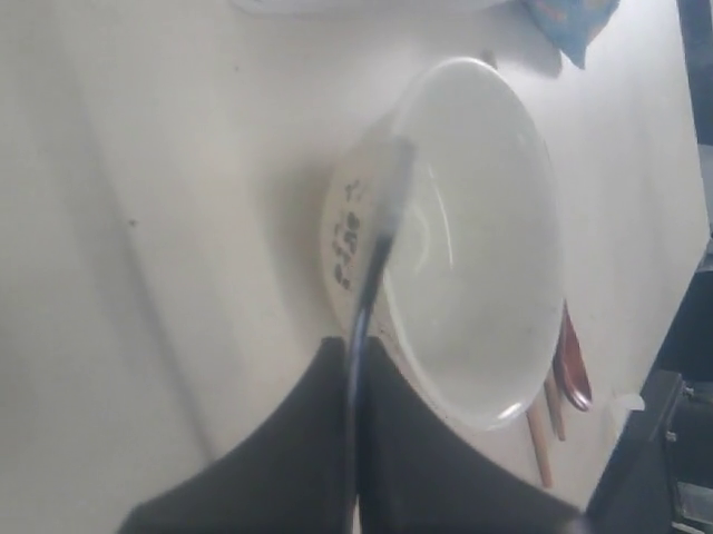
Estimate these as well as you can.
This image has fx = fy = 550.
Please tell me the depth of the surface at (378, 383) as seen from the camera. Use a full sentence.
Looking through the camera, the surface at (378, 383) is about 0.093 meters away.

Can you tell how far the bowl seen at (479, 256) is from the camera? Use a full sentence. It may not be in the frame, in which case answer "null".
The camera is separated from the bowl seen at (479, 256) by 0.249 meters.

